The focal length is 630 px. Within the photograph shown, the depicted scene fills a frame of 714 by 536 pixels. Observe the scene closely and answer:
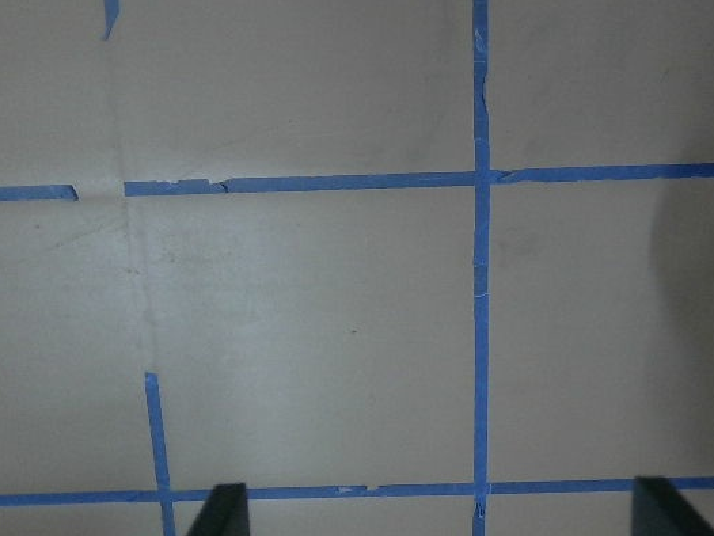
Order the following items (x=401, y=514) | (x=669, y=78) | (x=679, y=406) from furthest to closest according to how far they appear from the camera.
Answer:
(x=401, y=514)
(x=679, y=406)
(x=669, y=78)

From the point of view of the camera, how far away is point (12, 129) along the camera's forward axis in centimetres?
44.4

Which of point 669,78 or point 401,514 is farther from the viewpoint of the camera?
point 401,514

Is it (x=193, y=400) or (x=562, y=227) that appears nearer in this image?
(x=562, y=227)

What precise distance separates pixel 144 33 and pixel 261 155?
109mm

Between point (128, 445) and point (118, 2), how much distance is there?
0.321 m

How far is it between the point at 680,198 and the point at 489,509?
0.903 feet

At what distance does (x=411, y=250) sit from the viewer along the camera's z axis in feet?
1.463

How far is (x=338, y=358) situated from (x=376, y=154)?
15.3 cm

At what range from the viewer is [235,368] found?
1.557 ft

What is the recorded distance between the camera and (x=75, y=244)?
1.510 ft

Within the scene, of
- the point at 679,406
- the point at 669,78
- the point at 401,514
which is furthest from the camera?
the point at 401,514

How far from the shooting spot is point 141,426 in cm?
49.0

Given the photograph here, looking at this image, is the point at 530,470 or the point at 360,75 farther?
the point at 530,470

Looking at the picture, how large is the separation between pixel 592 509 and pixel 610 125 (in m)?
0.295

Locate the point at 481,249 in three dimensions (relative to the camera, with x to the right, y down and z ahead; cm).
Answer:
(8.8, -1.4, 44.3)

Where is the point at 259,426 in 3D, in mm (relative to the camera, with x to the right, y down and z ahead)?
(-74, 121, 484)

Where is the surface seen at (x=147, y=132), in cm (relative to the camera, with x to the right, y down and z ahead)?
(-14.3, -9.3, 43.9)

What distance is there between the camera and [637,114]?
41.5 centimetres

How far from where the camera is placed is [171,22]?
0.422m

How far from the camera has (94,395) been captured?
0.486m

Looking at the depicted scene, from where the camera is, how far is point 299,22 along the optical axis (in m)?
0.416

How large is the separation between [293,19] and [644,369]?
1.156 ft
